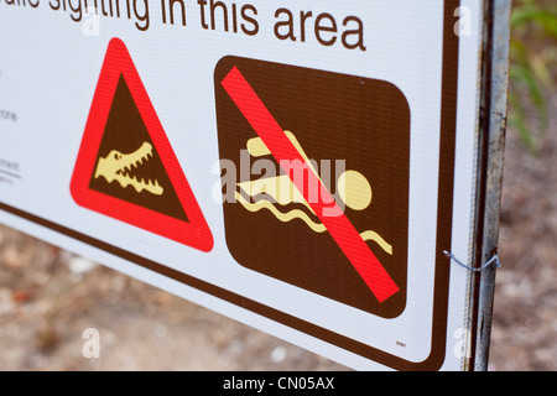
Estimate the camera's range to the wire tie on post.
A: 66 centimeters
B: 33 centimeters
A
